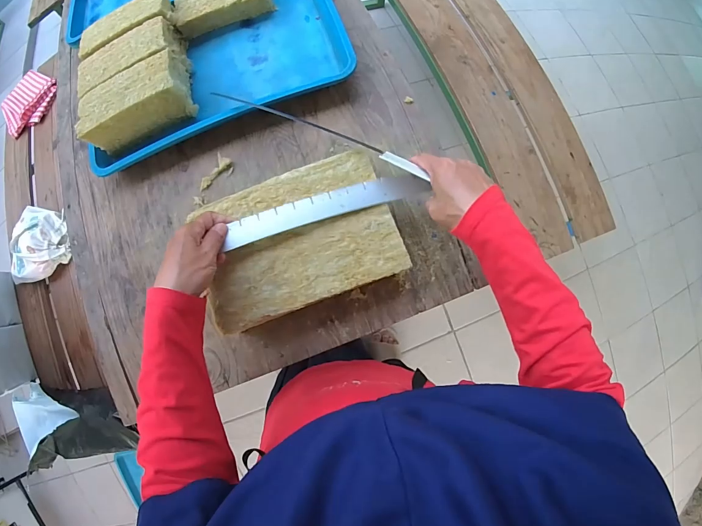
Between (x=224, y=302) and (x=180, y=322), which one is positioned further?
(x=224, y=302)

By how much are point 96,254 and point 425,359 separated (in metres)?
1.025

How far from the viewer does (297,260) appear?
41.0 centimetres

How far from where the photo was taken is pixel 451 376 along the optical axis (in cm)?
119.3

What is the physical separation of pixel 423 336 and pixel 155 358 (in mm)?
1024

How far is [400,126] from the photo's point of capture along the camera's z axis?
19.72 inches

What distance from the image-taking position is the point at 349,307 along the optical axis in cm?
47.6

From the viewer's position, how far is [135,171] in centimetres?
49.4

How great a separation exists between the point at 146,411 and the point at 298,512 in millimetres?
169

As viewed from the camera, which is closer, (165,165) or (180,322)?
(180,322)

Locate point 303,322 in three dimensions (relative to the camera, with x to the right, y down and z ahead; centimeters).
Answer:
(-6.1, 7.5, 47.2)

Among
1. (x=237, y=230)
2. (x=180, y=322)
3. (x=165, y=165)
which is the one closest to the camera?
(x=180, y=322)

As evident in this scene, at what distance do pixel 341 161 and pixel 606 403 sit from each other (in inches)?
14.49

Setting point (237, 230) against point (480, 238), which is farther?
point (237, 230)

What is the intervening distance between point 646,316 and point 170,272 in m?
1.723

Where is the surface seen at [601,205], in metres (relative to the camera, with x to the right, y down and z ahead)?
(0.640, -0.169, 0.805)

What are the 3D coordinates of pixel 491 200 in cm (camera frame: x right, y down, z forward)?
(12.9, -6.0, 32.9)

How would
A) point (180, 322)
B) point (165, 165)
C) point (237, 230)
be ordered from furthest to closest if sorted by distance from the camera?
point (165, 165) → point (237, 230) → point (180, 322)

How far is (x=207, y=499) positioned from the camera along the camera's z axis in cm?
25.3

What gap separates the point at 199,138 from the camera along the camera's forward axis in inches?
19.49

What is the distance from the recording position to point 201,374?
0.326 meters

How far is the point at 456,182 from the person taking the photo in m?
0.349

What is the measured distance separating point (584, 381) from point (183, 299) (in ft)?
1.207
